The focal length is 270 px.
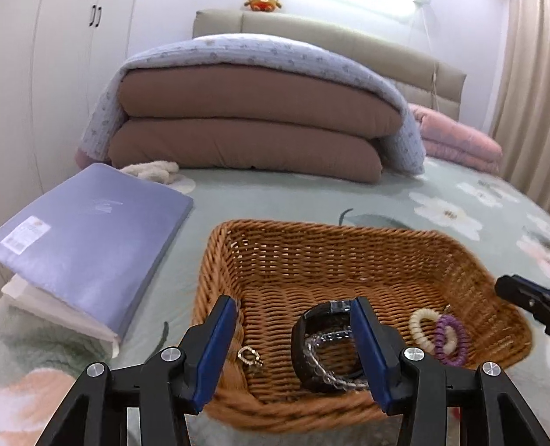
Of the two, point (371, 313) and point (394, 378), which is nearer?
point (394, 378)

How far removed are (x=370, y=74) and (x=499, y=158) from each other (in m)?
1.209

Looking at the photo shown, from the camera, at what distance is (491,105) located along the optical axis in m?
1.621

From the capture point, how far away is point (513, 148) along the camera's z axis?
1410 millimetres

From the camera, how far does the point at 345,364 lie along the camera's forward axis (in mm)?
165

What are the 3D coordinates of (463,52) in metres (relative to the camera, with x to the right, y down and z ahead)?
(1.458, -1.390, 1.435)

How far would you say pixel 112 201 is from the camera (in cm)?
30.4

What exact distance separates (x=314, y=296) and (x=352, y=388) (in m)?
0.117

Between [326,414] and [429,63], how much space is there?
203.5cm

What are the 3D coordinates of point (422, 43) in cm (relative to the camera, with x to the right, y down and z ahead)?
(104.4, -134.1, 144.0)

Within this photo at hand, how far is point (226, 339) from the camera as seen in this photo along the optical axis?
97 mm

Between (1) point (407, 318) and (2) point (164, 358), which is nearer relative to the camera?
(2) point (164, 358)

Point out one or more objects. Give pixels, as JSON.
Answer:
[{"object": "silvery chain bracelet", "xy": [327, 365]}]

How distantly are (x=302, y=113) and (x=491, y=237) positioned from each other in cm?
49.3

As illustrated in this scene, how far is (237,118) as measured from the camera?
51.8cm

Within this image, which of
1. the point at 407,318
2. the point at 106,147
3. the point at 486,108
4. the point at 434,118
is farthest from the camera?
the point at 486,108

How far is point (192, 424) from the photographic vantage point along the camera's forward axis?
0.143 metres

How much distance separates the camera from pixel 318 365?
0.483 feet
